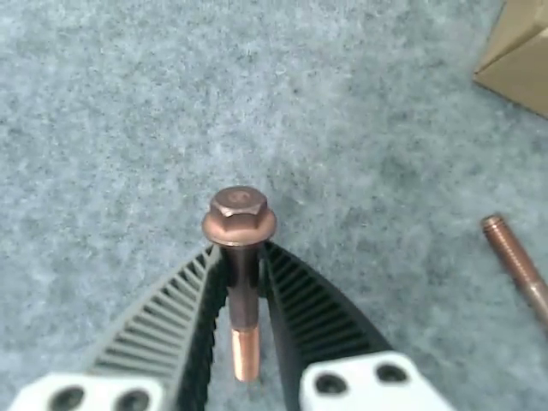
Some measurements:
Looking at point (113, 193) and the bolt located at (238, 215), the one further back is point (113, 193).
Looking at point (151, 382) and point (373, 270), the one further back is point (373, 270).
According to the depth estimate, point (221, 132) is 16.7 centimeters from the camera.
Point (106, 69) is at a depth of 17.2 centimeters.
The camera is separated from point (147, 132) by 16.8 centimeters.
